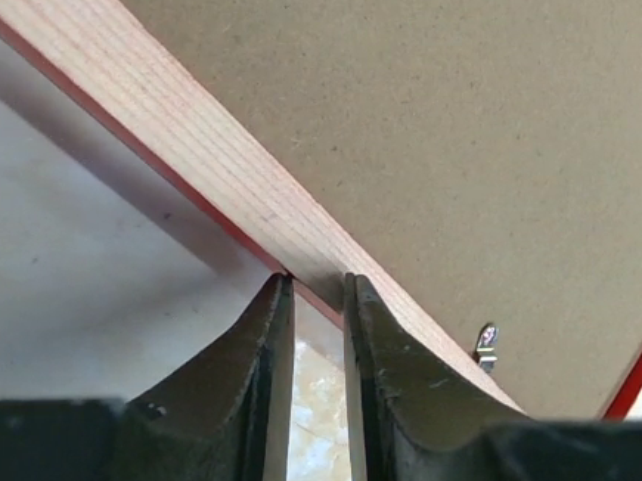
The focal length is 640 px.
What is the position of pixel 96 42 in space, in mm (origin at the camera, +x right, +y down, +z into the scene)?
(-40, -35, 111)

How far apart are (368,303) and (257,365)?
0.037 meters

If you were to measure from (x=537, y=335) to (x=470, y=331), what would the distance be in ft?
0.137

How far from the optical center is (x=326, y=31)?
0.500ft

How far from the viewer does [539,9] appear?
7.64 inches

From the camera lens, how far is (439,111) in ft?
0.594

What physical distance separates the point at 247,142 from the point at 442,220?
8.1 cm

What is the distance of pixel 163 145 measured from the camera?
0.122m

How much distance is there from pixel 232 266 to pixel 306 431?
0.189 feet

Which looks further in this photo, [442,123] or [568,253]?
[568,253]

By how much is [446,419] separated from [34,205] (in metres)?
0.092

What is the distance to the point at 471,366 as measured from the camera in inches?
8.63

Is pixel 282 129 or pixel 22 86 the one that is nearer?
pixel 22 86

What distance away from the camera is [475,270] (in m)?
0.209

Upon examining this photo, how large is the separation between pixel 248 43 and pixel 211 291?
2.31 inches

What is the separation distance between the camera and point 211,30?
0.135 m

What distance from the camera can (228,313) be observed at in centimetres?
15.8

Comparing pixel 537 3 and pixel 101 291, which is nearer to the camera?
pixel 101 291

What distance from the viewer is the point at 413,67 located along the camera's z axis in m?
0.171

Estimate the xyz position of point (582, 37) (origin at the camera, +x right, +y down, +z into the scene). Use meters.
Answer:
(0.088, -0.068, 0.210)

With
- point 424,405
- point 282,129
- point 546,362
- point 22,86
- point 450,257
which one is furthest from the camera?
point 546,362

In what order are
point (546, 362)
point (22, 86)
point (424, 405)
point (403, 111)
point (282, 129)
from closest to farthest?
point (424, 405)
point (22, 86)
point (282, 129)
point (403, 111)
point (546, 362)

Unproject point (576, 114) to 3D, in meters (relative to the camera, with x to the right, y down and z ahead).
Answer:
(0.089, -0.044, 0.219)
